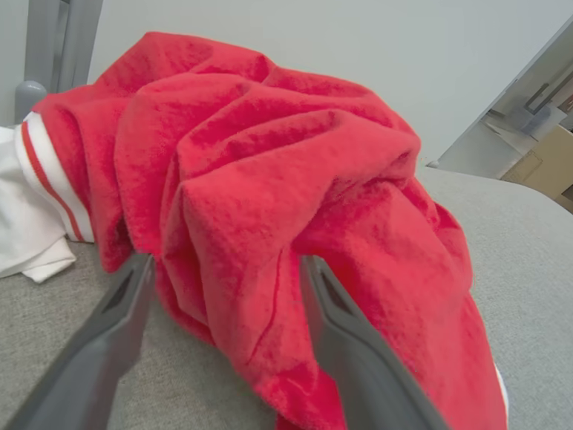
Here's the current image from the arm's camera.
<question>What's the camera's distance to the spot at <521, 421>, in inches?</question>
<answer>~8.0 in</answer>
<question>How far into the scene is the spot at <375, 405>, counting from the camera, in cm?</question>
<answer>~6.6 cm</answer>
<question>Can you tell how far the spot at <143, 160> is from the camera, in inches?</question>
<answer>~5.2 in</answer>
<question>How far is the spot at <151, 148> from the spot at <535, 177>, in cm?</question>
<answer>~256.3 cm</answer>
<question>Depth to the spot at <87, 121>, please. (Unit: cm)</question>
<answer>~14.8 cm</answer>
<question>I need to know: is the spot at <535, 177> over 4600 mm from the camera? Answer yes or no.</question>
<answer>no</answer>
